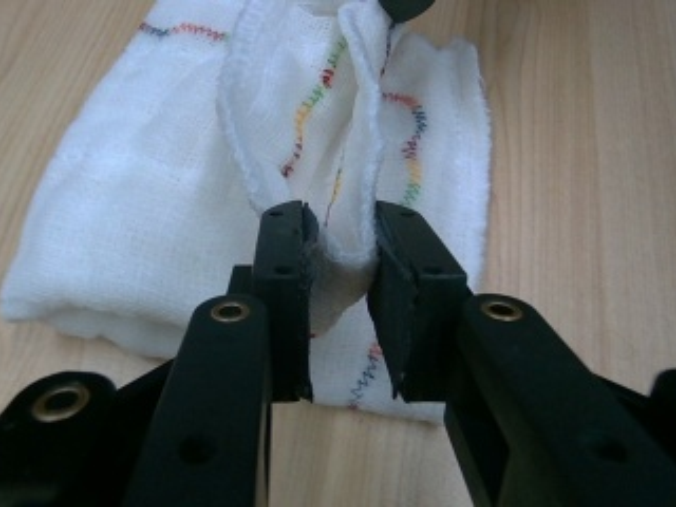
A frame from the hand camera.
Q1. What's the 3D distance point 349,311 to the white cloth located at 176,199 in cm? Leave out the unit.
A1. 5.9

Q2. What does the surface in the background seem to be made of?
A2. Light wood or a wood-look material

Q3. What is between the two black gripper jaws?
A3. Part of a white cloth with colourful stitching is between the jaws.

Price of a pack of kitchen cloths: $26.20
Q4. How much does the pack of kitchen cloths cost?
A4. $26.20

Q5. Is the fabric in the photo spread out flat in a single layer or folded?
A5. The fabric is folded, with part of it bunched up.

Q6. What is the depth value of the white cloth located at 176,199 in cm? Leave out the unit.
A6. 12.0

